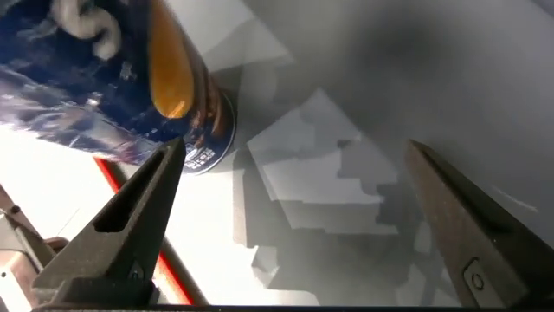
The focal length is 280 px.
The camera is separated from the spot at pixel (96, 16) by 2.6 inches.
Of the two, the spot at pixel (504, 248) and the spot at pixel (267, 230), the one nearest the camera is the spot at pixel (504, 248).
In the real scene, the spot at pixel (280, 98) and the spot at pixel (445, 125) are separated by 4.7 inches, point to point.
